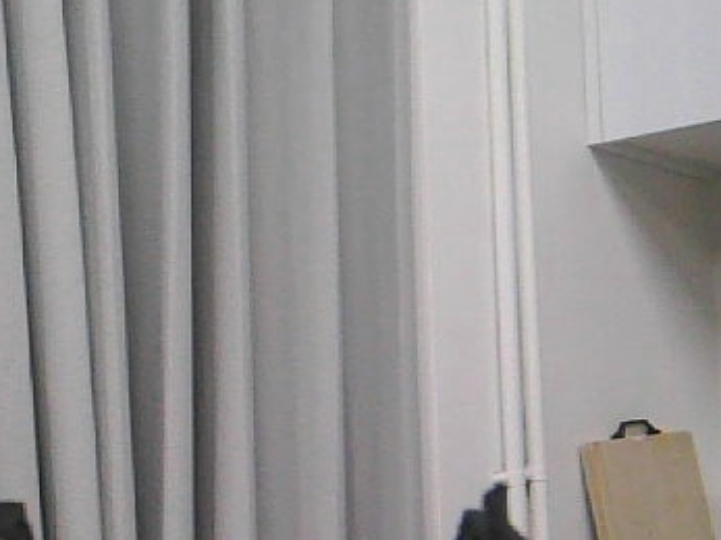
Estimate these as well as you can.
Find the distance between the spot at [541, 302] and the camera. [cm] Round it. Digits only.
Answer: 112
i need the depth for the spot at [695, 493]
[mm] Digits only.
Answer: 1310
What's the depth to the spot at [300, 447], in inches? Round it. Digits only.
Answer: 34
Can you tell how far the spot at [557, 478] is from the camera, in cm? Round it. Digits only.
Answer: 112
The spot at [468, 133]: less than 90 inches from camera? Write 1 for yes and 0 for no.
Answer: 1
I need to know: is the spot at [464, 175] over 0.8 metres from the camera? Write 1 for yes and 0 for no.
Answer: 1
